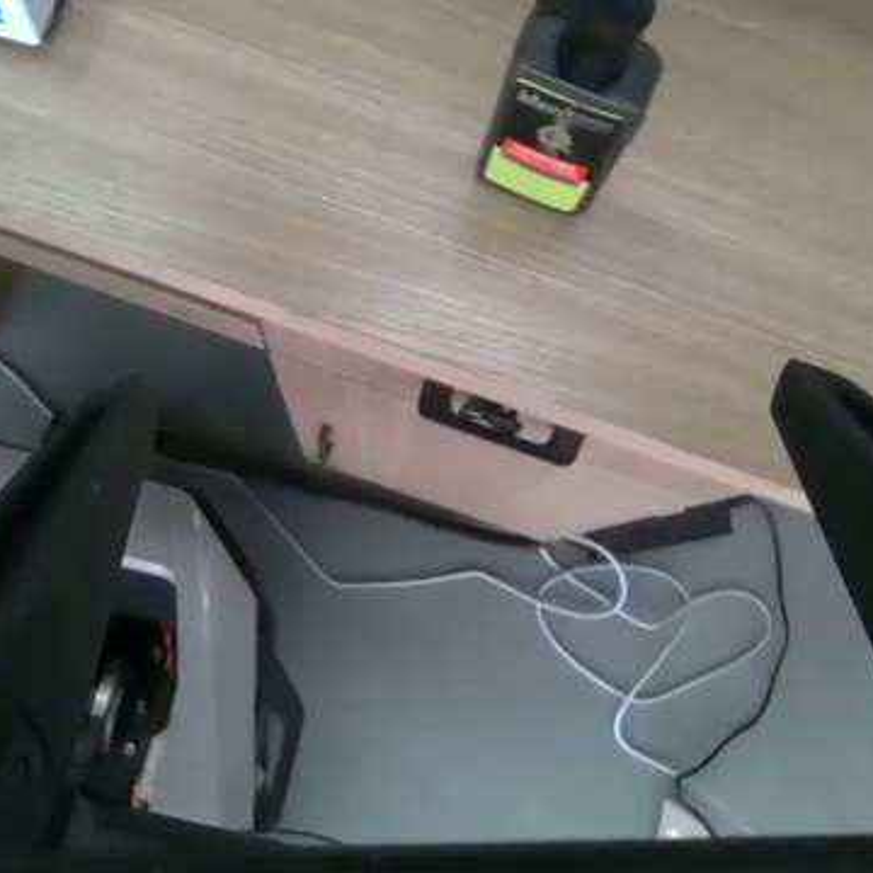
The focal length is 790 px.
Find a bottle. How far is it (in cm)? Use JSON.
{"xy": [585, 69], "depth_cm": 33.0}
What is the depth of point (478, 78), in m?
0.447
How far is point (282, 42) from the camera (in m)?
0.441
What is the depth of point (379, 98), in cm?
43.9
